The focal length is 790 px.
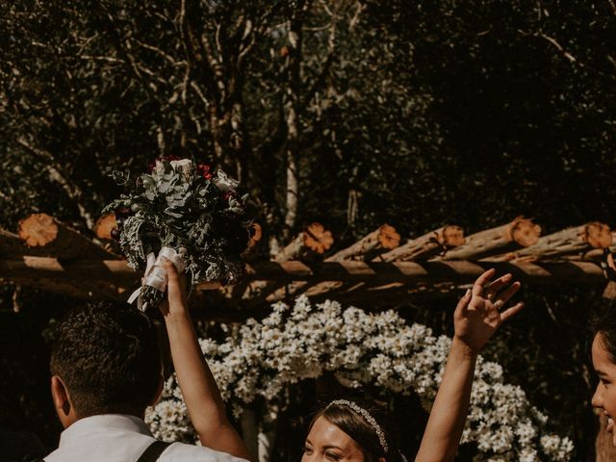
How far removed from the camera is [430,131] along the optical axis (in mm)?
9734

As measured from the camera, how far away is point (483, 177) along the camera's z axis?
32.0 feet

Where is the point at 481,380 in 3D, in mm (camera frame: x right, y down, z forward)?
(1269, 1093, 5742)

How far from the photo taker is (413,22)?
9172 mm

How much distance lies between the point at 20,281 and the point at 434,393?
3.01 meters

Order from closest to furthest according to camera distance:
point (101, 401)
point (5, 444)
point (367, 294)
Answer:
point (101, 401), point (5, 444), point (367, 294)

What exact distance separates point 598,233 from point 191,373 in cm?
475

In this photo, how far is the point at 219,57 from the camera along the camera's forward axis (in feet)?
27.2

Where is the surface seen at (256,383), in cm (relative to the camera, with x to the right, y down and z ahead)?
(-36, 108, 555)

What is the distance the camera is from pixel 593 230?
6109 mm

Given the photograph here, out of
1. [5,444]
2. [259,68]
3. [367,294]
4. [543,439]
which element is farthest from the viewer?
[259,68]

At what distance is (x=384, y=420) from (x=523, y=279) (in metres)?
3.77

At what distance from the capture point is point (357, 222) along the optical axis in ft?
32.0

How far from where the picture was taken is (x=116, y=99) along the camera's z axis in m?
9.27

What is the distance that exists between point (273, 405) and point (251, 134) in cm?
495

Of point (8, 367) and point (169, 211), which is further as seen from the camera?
point (8, 367)

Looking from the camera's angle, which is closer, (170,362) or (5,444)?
(5,444)

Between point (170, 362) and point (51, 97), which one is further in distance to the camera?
point (51, 97)

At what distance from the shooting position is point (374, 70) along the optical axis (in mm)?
9781

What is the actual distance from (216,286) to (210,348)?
9.56 feet

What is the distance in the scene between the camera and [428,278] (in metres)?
6.12

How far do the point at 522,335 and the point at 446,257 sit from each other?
180 inches

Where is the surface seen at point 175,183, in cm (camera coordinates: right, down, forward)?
(-46, -17, 275)
